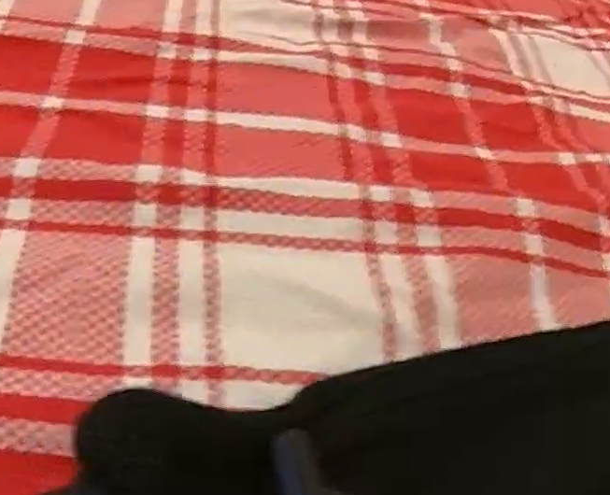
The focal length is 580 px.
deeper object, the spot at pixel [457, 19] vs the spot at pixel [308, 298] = spot at pixel [457, 19]
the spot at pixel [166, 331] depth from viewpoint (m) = 0.139
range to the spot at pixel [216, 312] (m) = 0.146
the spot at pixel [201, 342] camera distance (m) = 0.140
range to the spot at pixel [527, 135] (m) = 0.230
